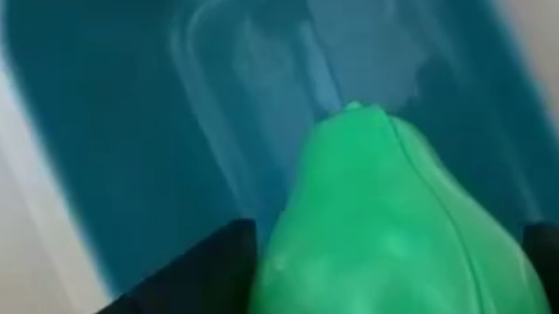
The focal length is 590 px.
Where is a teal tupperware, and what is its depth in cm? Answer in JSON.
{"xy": [204, 26], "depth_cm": 17.3}
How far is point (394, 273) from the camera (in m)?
0.08
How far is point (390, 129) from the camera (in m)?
0.09
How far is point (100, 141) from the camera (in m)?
0.14
